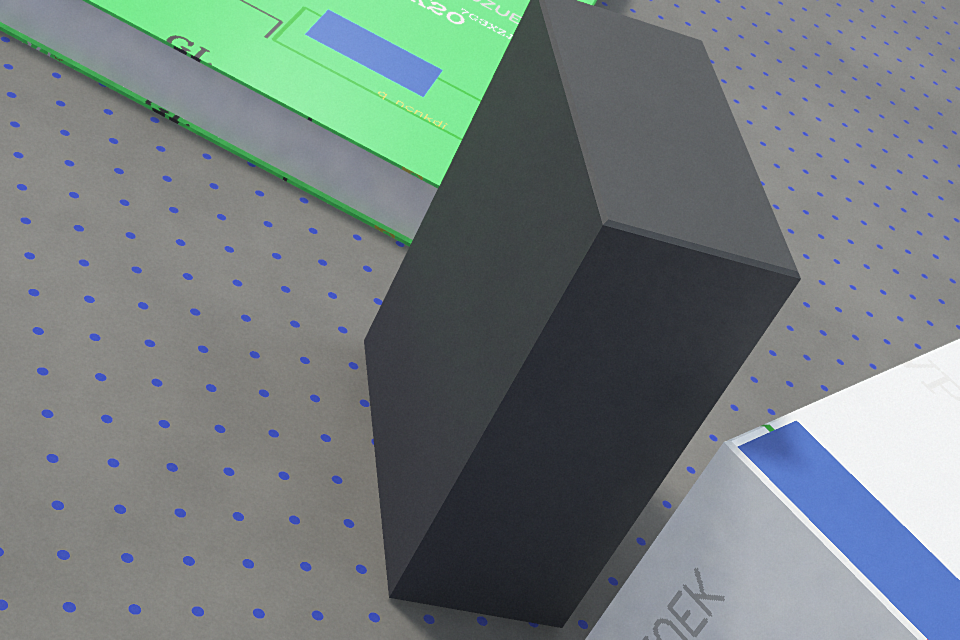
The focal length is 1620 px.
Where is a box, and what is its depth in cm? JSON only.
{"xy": [565, 314], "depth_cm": 27.6}
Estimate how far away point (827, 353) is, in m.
0.457
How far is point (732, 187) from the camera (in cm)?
29.0
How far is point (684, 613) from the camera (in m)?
0.300
